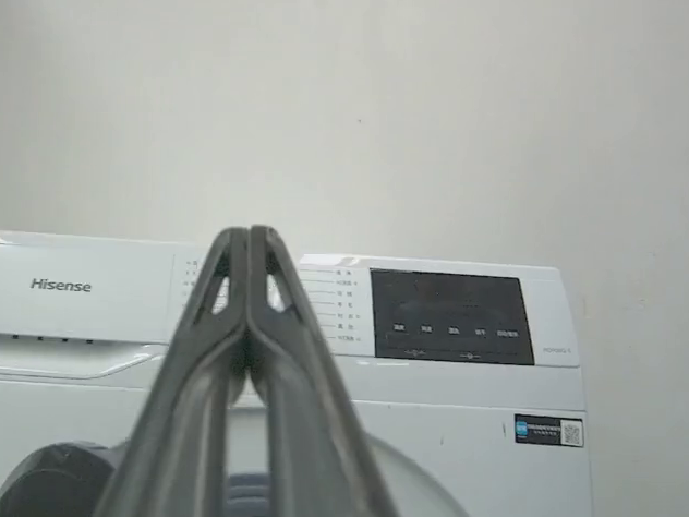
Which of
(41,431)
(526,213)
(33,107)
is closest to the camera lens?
(41,431)

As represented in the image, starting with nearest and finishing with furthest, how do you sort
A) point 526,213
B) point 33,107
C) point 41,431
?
point 41,431
point 33,107
point 526,213

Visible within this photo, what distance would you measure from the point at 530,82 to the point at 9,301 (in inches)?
43.23

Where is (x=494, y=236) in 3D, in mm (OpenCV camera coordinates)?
(293, -46, 1120)

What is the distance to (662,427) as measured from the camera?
1135 millimetres

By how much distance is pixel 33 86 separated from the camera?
38.16 inches

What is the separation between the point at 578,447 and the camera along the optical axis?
528mm

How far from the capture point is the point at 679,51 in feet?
4.170

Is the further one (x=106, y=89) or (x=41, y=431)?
(x=106, y=89)

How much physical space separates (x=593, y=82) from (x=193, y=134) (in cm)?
87.2

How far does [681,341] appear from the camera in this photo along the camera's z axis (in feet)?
3.834

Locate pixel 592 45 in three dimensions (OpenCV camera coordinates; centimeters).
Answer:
(54.6, -47.4, 123.0)

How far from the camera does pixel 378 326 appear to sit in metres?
0.529

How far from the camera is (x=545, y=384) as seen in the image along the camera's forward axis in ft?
1.772

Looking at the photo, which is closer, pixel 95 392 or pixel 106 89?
pixel 95 392

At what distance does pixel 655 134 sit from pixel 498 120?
0.352m

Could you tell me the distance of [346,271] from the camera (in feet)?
1.771

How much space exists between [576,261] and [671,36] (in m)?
0.596

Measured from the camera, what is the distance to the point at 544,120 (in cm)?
118.0

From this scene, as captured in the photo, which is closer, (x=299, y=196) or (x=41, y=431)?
(x=41, y=431)

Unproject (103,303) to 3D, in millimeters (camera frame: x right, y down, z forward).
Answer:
(-227, 44, 480)

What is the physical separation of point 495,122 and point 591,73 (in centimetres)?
26.1

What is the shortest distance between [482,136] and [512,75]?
16.4 cm
